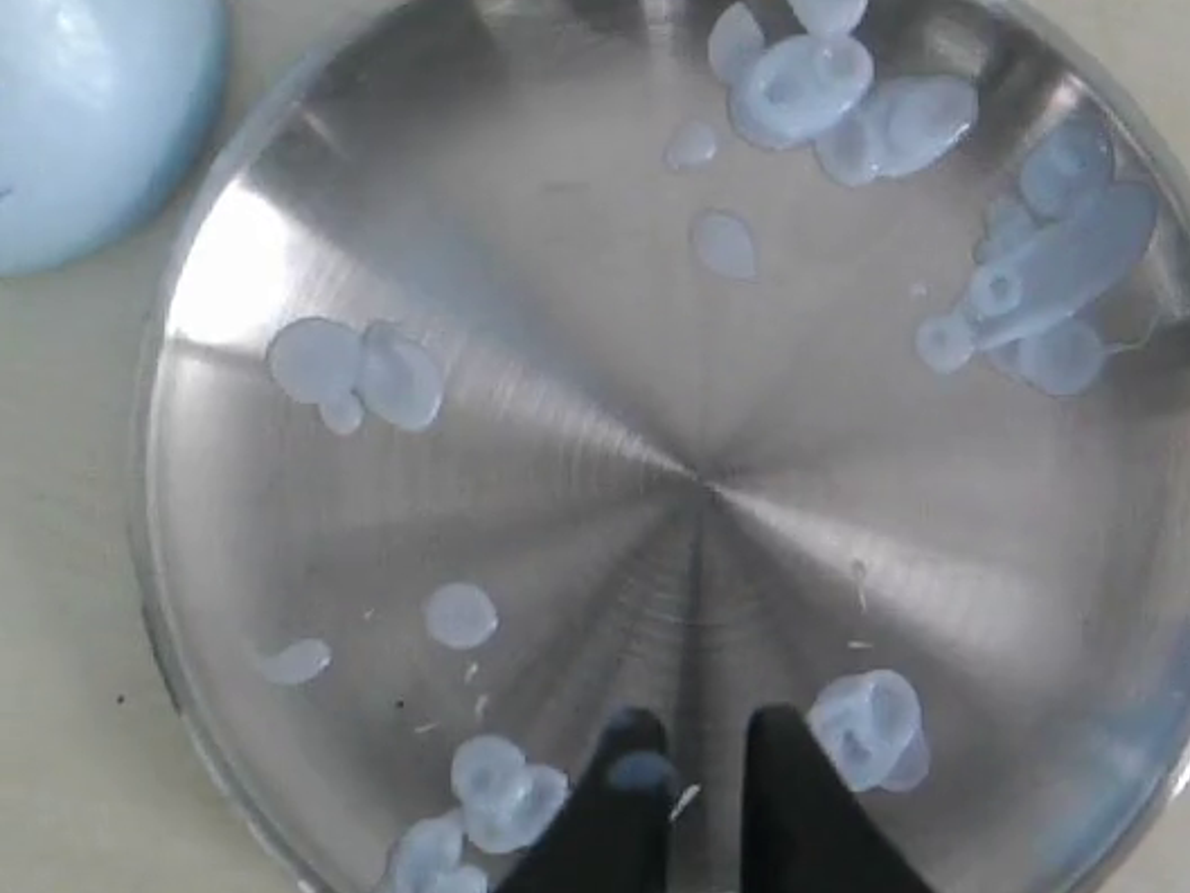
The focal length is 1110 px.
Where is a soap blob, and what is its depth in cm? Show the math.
Location: (868, 729)
Edges: (856, 674), (878, 787)
Size in the image = √((878 - 856)² + (787 - 674)²) = 115 px
True size ≈ 2.2 cm
Depth = focal length × true size / size in the image = 1110 × 2.2 / 115 = 21.2 cm
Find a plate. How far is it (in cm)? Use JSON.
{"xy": [702, 404], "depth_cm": 21.0}
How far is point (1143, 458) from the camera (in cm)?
20.6
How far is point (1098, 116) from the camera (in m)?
0.199
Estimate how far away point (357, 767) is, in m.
0.207
